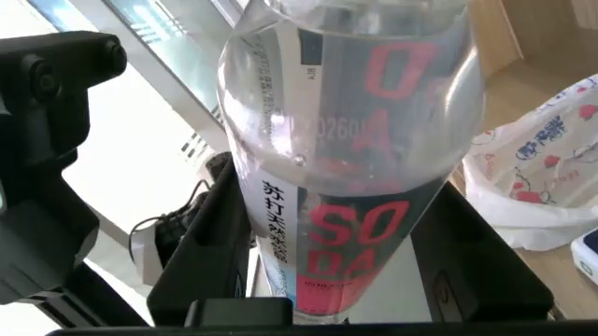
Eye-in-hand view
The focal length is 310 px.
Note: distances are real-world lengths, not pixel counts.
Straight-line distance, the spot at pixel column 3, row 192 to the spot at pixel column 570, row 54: forty-three inches.
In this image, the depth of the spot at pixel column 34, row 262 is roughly eight inches.
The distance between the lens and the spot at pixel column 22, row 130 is seven inches.
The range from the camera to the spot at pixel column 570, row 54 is thirty inches.
